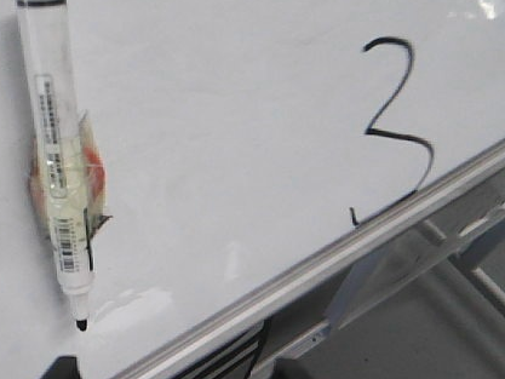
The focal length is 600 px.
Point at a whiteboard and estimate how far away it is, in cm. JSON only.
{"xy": [230, 87], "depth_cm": 26.1}
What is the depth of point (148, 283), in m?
0.283
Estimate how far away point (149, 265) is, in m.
0.279
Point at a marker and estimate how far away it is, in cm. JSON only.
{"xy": [42, 11], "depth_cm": 18.6}
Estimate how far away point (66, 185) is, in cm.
21.5
